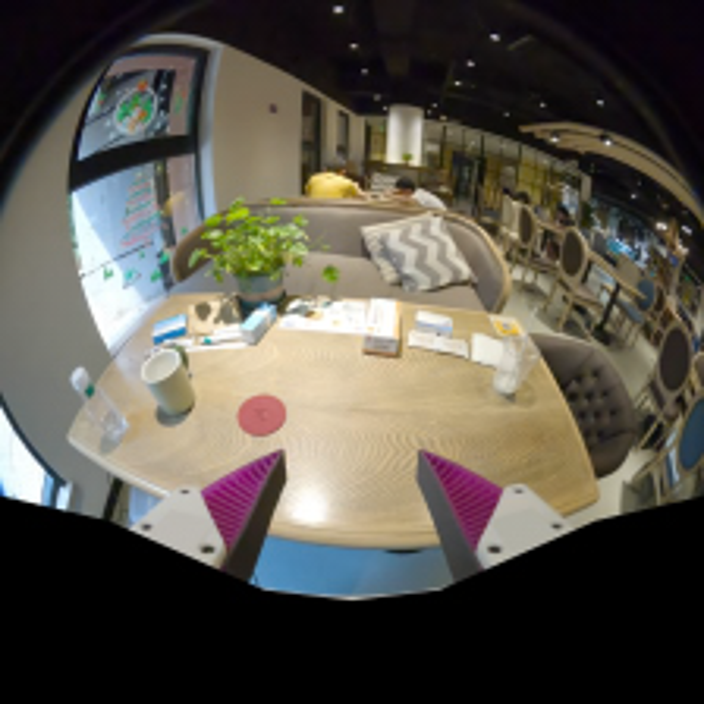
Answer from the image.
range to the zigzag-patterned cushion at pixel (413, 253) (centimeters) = 129.1
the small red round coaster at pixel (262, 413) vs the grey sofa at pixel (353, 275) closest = small red round coaster
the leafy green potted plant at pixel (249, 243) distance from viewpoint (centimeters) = 57.4
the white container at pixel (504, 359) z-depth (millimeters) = 488
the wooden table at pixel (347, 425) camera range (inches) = 17.7
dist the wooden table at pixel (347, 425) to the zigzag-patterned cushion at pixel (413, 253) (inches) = 42.8
